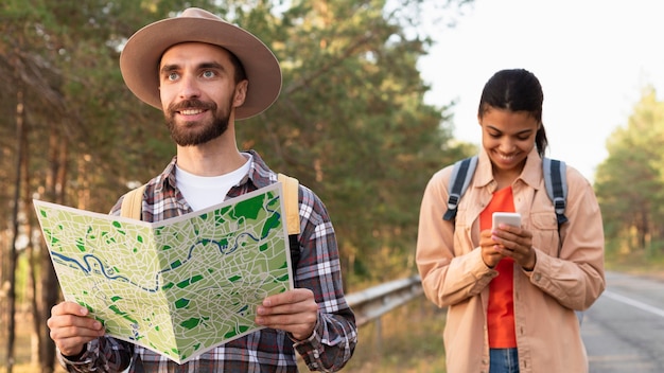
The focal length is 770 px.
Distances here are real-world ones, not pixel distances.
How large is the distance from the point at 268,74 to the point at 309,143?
11.2m

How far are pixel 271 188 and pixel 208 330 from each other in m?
0.45

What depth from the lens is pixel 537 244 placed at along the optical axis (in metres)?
3.30

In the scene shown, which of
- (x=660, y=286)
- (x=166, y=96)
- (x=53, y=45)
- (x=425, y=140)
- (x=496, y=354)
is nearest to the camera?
(x=166, y=96)

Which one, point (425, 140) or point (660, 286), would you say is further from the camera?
point (660, 286)

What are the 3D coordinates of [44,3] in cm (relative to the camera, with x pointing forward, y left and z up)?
(802, 301, 191)

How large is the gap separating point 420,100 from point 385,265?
9011mm

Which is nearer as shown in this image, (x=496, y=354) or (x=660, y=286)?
(x=496, y=354)

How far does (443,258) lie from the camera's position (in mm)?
3541

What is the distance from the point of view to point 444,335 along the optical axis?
3537mm

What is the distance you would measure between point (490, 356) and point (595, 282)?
558 millimetres

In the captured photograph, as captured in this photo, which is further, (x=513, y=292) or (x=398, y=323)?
(x=398, y=323)

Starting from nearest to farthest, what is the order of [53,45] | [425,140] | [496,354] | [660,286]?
[496,354], [53,45], [425,140], [660,286]

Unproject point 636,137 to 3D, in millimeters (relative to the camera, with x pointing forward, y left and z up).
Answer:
(57406, -22833, 3693)

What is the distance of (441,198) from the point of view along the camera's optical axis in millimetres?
3525

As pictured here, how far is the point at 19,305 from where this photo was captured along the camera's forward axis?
215 ft

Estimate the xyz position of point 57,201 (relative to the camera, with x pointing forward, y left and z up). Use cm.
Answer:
(1364, 488, -27)

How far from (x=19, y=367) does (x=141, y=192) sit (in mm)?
18806

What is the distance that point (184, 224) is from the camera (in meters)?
1.90

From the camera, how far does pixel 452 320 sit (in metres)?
3.46

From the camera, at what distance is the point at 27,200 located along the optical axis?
48.1 feet

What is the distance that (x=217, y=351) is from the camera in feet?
7.42

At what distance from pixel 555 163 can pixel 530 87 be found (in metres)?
0.37
